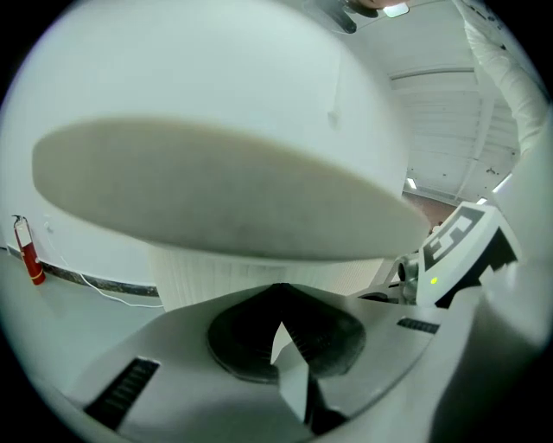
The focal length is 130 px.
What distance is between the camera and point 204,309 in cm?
6.0

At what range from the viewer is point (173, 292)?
0.425 feet

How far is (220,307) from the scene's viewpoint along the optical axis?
64 mm

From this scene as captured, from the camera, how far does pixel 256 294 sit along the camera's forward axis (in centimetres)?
8.1

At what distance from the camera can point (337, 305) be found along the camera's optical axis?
0.061m

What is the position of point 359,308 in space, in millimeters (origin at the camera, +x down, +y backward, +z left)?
(45, -54, -43)

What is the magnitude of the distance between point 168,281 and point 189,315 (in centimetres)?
11.6

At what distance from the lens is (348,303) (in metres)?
0.061

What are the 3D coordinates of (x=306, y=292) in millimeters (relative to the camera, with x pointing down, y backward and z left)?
(50, -83, -20)

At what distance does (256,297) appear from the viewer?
78 millimetres

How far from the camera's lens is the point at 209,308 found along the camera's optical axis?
0.201 ft

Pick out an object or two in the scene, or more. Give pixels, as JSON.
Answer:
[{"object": "red fire extinguisher", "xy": [28, 251]}, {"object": "ribbed white pedestal", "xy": [200, 277]}]
